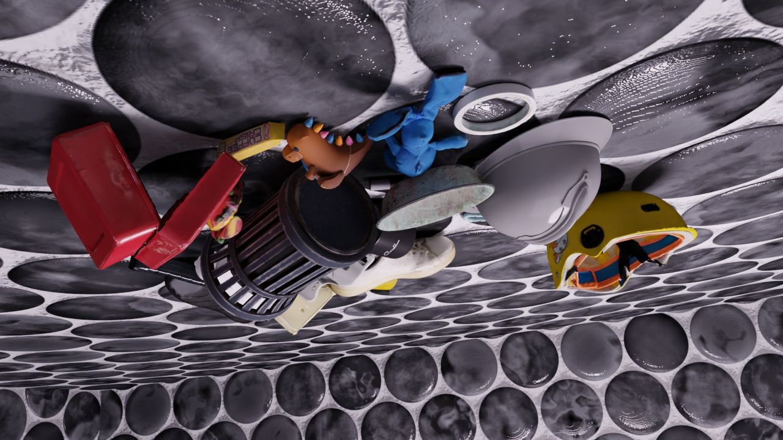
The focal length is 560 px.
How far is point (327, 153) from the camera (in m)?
0.608
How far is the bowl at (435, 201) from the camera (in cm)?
71.9
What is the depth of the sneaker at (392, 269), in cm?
103.0
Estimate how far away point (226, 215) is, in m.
0.710
